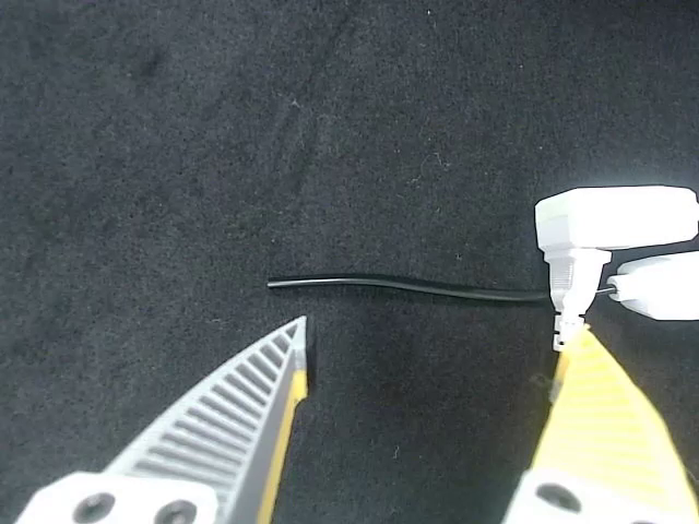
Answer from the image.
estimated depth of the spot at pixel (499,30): 19.9 centimeters
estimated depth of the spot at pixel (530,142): 19.6 centimeters
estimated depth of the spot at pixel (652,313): 18.0 centimeters
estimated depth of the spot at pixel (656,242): 17.5 centimeters
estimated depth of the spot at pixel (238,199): 17.4 centimeters
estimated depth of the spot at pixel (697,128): 21.1 centimeters
